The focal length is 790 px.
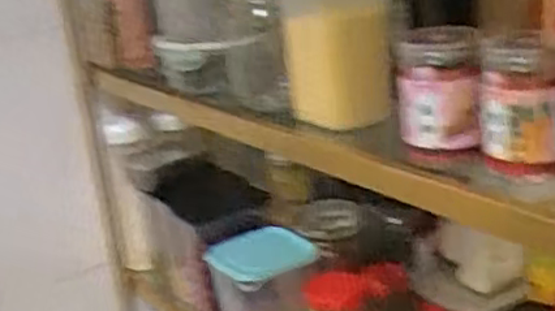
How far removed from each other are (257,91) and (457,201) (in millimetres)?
392

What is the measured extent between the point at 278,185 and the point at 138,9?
34.6 centimetres

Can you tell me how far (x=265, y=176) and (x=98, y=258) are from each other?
1.305 ft

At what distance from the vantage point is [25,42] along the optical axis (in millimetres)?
1332

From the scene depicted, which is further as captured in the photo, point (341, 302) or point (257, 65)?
point (341, 302)

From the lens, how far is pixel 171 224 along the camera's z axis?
4.169ft

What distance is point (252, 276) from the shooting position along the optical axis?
1058 mm

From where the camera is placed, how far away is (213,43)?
981mm

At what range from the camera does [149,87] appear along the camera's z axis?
1.12 m

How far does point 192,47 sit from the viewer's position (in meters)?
1.01

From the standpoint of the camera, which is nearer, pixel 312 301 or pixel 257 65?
pixel 257 65

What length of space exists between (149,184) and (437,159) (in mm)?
693

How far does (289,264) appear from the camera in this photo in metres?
1.12

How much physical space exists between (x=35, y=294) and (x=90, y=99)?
0.40 metres

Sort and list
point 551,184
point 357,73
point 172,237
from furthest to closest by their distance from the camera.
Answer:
1. point 172,237
2. point 357,73
3. point 551,184

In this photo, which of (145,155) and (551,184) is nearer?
(551,184)

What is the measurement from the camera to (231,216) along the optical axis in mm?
1223

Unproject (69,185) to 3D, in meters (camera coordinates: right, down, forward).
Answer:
(-0.372, 0.053, 1.439)

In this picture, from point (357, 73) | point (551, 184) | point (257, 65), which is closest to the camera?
point (551, 184)

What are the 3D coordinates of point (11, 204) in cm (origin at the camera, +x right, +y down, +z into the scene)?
(-48.6, 9.0, 147.3)

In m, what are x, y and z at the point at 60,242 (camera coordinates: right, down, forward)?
(-0.396, 0.159, 1.473)

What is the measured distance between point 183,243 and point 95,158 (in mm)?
239

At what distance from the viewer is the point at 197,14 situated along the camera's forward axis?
1.01m
